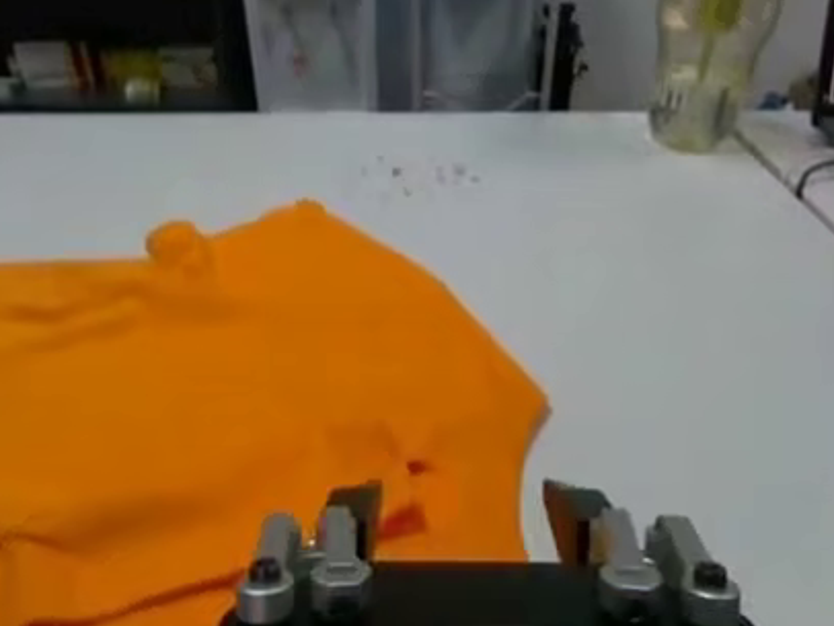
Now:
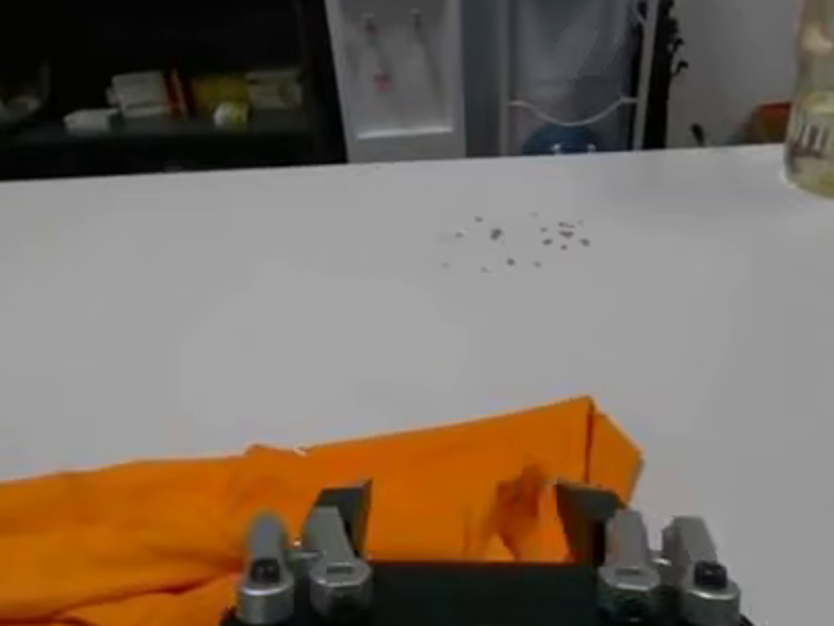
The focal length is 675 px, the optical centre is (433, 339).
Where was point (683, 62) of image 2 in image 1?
[583, 65]
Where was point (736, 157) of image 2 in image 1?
[609, 120]
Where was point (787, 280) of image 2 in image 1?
[643, 212]
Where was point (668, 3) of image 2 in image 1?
[570, 8]
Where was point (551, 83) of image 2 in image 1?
[462, 76]
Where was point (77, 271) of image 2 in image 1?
out of view
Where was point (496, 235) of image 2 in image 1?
[396, 173]
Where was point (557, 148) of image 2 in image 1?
hidden
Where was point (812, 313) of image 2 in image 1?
[660, 235]
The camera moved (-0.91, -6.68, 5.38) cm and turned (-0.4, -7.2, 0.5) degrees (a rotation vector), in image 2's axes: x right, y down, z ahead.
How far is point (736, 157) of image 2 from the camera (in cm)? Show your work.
Match in image 1: (609, 120)
Lens distortion: small
With the camera's turn undone = (609, 120) rotated by (0.4, 7.2, -0.5) degrees = (702, 103)
Shift in y = 103 - 157 = -54 px
Pixels from centre = 103 - 339 = -236 px
Depth = (focal length * move down - pixels from centre * move ahead) / shift = (675 * (-6.68) - (-236) * 5.38) / (-54) = (-4509 - (-1269.68)) / (-54) = -3239.32 / (-54) = 60.0 cm
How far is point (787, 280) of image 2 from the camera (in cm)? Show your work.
Match in image 1: (643, 212)
Lens distortion: small
With the camera's turn undone = (643, 212) rotated by (0.4, 7.2, -0.5) degrees = (740, 198)
Shift in y = 198 - 280 = -82 px
Pixels from centre = 198 - 339 = -141 px
Depth = (focal length * move down - pixels from centre * move ahead) / shift = (675 * (-6.68) - (-141) * 5.38) / (-82) = (-4509 - (-758.58)) / (-82) = -3750.42 / (-82) = 45.7 cm
